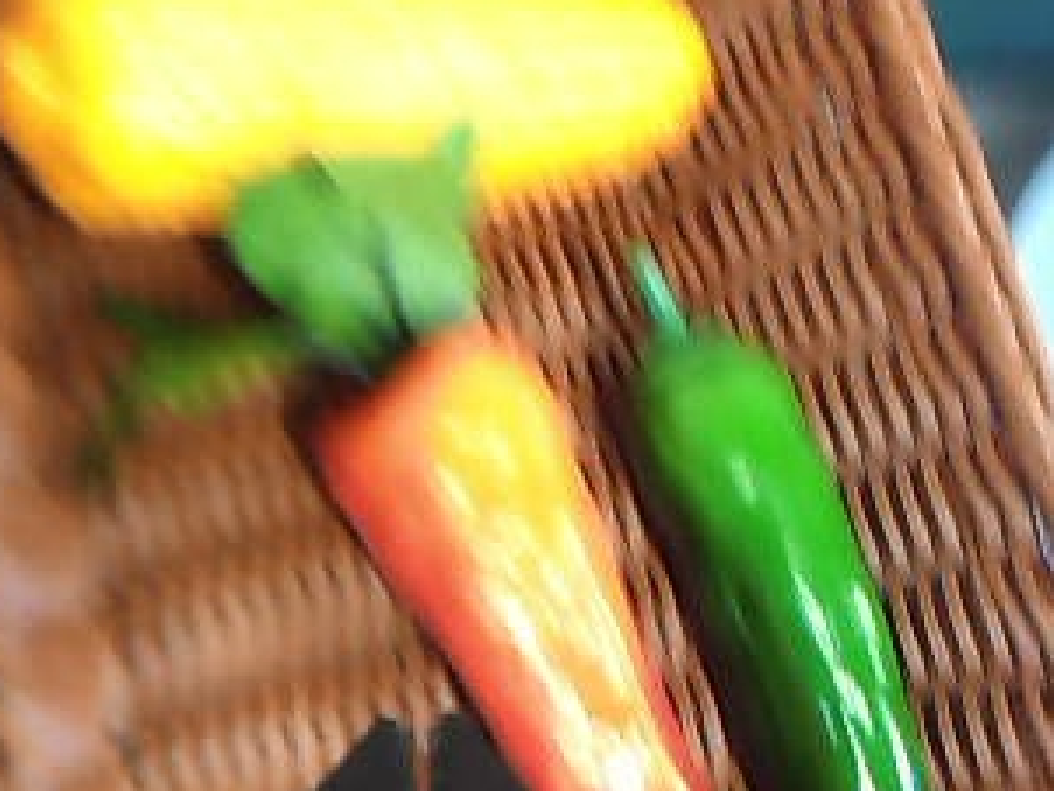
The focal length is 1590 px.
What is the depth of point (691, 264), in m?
0.323
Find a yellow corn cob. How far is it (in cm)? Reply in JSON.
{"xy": [159, 68], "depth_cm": 23.5}
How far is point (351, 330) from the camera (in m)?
0.256
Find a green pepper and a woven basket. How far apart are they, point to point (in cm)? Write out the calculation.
Green pepper: pixel (740, 477), depth ~ 27.9 cm
Woven basket: pixel (141, 663), depth ~ 26.0 cm
Difference in the image plane ~ 10.5 cm
Depth difference = 27.9 - 26.0 = 1.9 cm
Total distance = sqrt(difference in the image plane**2 + depth difference**2) = sqrt(10.5**2 + 1.9**2) = 10.7 cm
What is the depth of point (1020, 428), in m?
0.281
